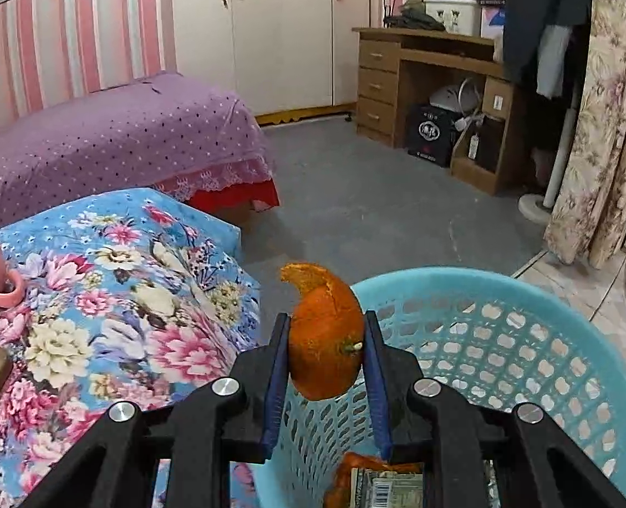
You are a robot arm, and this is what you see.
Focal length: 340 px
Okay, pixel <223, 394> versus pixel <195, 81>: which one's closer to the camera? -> pixel <223, 394>
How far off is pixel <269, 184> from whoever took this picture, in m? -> ~1.058 m
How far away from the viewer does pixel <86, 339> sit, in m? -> ~0.196 m
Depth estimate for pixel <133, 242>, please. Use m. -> ~0.298 m
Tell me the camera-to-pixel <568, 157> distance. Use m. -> ~1.091 m
